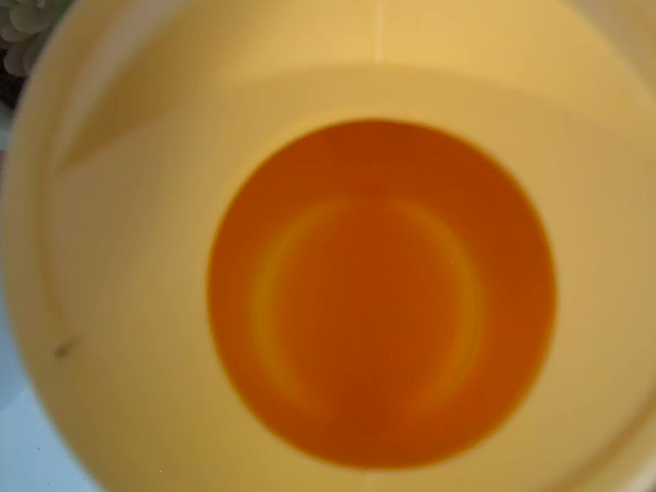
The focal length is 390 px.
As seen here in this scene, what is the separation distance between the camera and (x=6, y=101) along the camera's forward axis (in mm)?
184

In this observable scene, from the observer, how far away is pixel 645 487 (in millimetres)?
57

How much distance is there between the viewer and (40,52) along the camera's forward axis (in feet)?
0.558

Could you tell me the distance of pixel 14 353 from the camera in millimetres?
196
